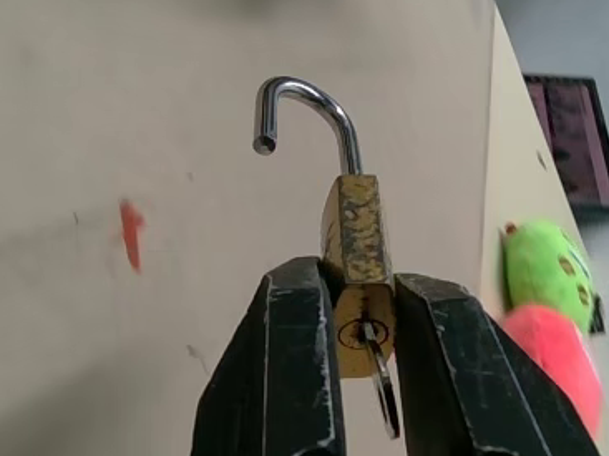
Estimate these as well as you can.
Which of these two is further from the camera: the point at <204, 229>, the key at pixel <385, 400>? Reply in plain English.
Answer:
That would be the point at <204, 229>.
Which is closest to the camera between the brass padlock at pixel <354, 254> and the silvery shackle at pixel <342, 126>? Reply in plain English.
Answer:
Looks like the brass padlock.
I'm trying to figure out how much farther back the point at <110, 68> is than the point at <432, 307>. Any idea? Reply in plain English.
Answer:
It's 3.3 inches farther away.
When you look at this picture and think about how far things are from the camera, which would you say is nearer, the point at <536, 304> or the point at <578, 420>? Reply in plain English.
Answer:
Should be the point at <578, 420>.
Tell me the distance from the viewpoint to the point at <62, 350>. Reply in plain English.
Answer:
It's about 5.3 inches away.
